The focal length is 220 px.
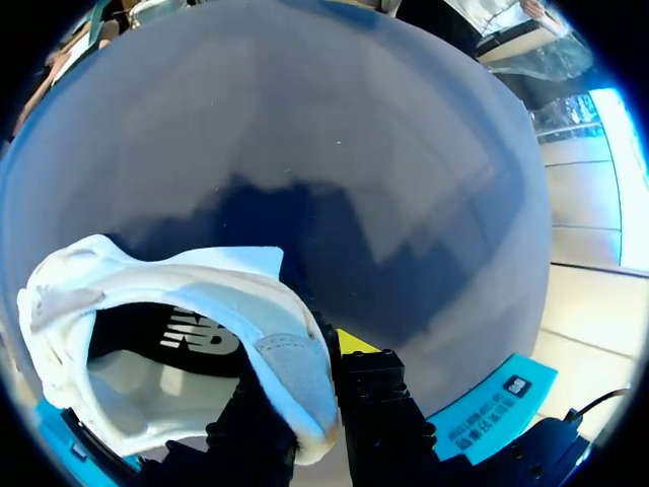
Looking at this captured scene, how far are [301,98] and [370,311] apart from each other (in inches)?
7.78

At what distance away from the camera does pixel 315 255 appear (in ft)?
0.540

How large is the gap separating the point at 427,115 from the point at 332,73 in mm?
116

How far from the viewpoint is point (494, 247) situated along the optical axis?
228mm

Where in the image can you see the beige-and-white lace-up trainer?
(173, 293)

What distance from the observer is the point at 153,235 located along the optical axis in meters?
0.131

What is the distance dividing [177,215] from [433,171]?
239 millimetres

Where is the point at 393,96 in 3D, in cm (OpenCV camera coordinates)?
(7.6, -16.1, 17.7)

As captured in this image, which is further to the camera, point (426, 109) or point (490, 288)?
point (490, 288)

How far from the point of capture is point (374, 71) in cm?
17.0

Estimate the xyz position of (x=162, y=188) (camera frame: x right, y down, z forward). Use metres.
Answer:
(-0.126, -0.048, 0.130)

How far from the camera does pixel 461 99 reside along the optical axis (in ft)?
0.679

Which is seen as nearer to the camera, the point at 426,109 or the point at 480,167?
the point at 426,109

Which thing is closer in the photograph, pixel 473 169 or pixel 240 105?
pixel 240 105

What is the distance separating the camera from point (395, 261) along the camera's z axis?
18.3 cm

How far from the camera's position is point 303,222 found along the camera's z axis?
0.528ft

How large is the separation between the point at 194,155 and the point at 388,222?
172 mm

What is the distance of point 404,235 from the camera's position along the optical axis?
18.5 centimetres
